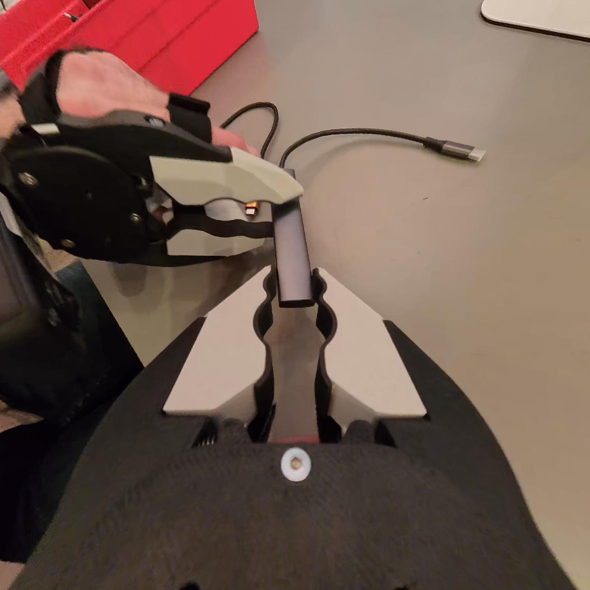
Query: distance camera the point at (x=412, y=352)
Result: That's 8.1cm.
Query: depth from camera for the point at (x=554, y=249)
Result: About 15.7cm.
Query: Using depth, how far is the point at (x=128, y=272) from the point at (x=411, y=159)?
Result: Estimated: 27.8cm.
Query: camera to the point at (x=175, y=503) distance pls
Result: 4.4cm or so.
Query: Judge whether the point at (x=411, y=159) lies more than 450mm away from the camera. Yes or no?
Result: no
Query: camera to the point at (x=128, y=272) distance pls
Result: Roughly 24.2cm from the viewpoint.
